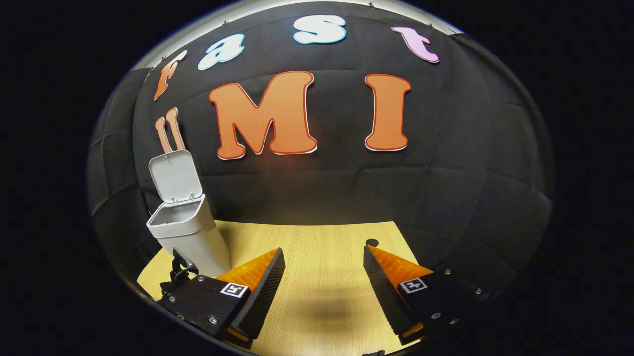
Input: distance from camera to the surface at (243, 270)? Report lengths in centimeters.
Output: I'd say 10.0 cm.
